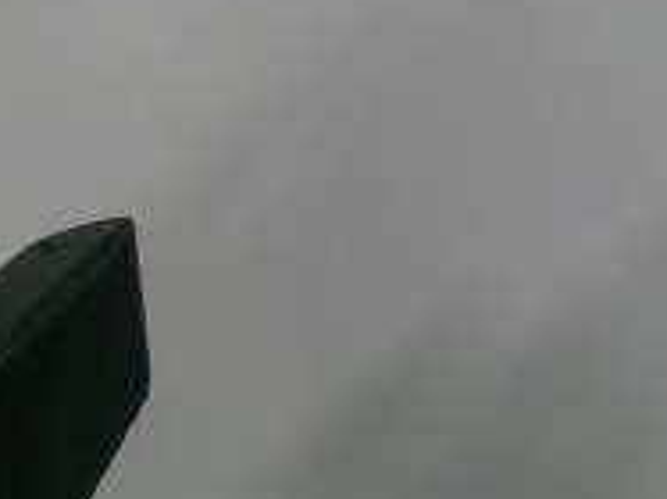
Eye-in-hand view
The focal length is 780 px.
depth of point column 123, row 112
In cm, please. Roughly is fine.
18 cm
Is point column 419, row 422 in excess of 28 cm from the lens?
no
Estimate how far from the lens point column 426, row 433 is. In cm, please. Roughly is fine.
14 cm
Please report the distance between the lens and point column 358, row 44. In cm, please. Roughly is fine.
17 cm
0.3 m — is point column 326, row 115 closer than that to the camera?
yes
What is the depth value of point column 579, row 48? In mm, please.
154 mm
